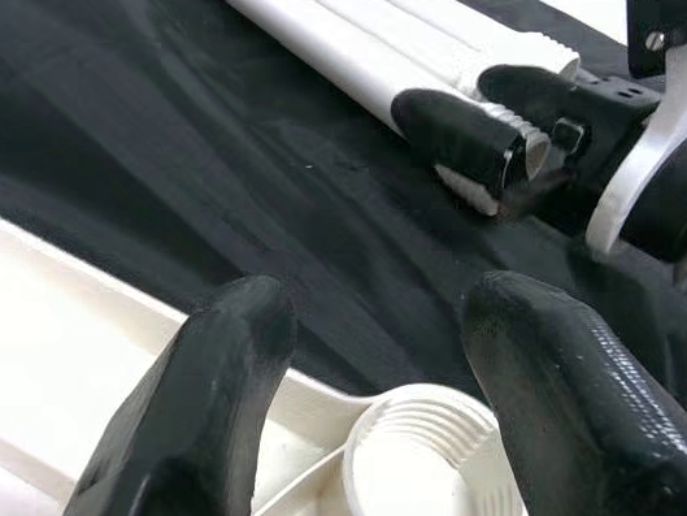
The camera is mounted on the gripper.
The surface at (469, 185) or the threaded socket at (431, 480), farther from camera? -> the surface at (469, 185)
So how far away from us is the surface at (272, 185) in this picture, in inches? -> 10.5in
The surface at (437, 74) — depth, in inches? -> 10.7in
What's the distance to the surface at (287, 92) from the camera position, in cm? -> 30.5cm
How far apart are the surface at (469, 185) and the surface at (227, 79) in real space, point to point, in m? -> 0.148m
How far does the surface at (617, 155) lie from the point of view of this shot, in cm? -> 21.7cm
